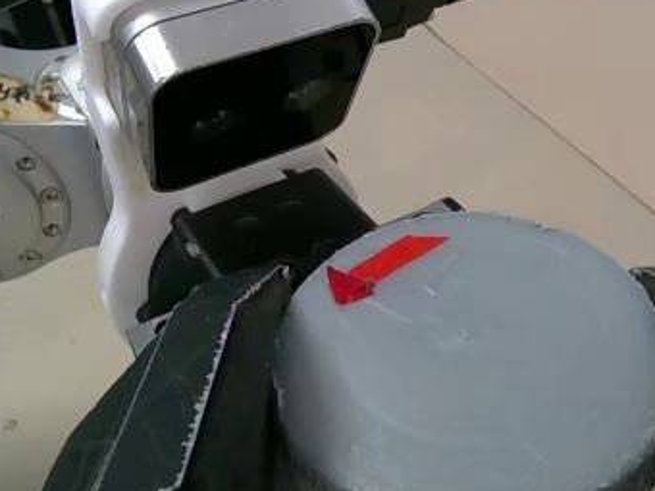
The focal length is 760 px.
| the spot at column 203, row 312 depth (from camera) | 83mm. |
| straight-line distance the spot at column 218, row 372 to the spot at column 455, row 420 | 25mm. |
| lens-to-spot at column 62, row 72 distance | 207mm. |
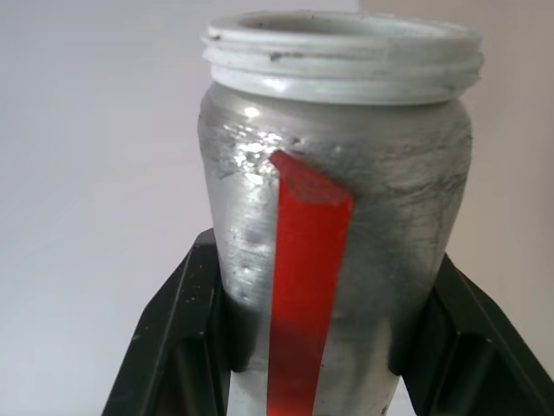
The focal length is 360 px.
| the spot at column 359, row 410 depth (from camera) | 77mm. |
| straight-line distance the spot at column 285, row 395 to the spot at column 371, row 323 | 24mm. |
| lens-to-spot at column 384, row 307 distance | 61mm. |
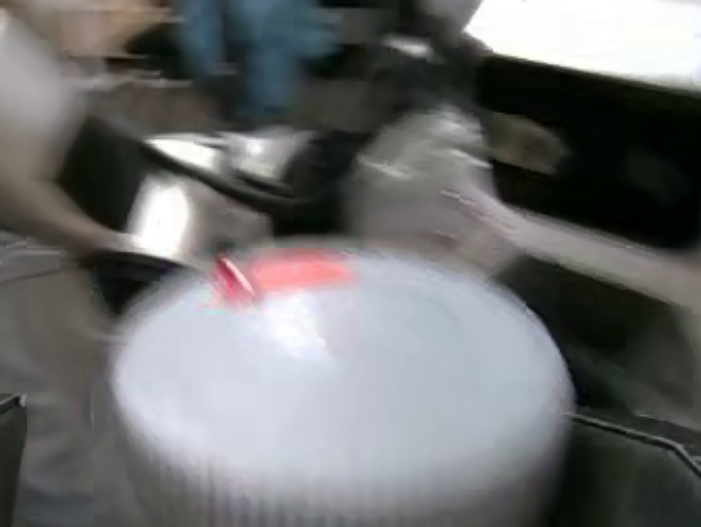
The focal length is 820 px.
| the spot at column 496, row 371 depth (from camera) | 93mm. |
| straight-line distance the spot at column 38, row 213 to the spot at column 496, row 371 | 238mm. |
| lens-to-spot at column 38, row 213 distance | 291mm. |
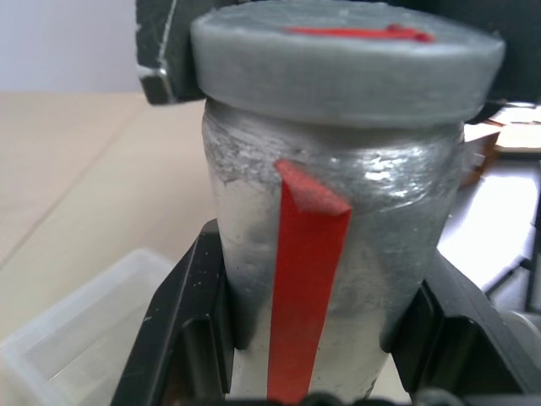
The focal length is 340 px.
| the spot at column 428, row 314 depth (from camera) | 61mm. |
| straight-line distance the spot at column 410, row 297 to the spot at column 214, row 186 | 43mm. |
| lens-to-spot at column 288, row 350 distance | 67mm. |
